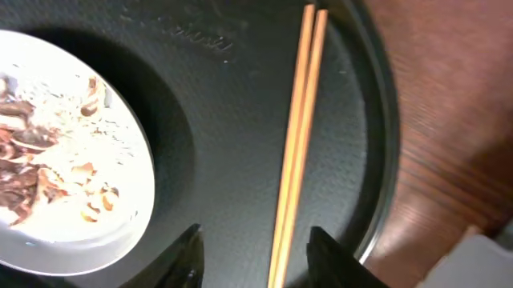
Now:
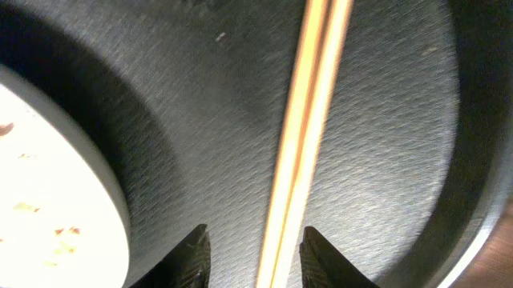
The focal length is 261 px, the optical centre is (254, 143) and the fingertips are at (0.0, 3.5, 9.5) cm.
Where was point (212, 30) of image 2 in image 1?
[221, 59]
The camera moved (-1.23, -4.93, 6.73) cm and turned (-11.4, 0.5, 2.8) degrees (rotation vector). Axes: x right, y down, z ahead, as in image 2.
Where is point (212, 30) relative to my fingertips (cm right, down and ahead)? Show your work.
Same point in image 1: (221, 59)
Lens distortion: small
With the camera's turn undone = (221, 59) rotated by (11.4, -0.5, -2.8) degrees = (210, -1)
Disparity in y = -1 - 30 = -31 px
Pixels from centre = -1 - 143 = -144 px
Depth = (focal length * move down - pixels from centre * move ahead) / disparity = (261 * (-4.93) - (-144) * 6.73) / (-31) = (-1286.73 - (-969.12)) / (-31) = -317.61 / (-31) = 10.2 cm
Right of the camera = (x - centre x) * depth / focal length = (212 - 254) * 10.2 / 261 = -1.6 cm
Down from the camera = (y - centre y) * depth / focal length = (30 - 143) * 10.2 / 261 = -4.4 cm
Offset = (right, down, depth) - fingertips = (-1.6, -4.4, 10.2) - (0.0, 3.5, 9.5) = (-1.6, -7.9, 0.7) cm
Between the fingers? no
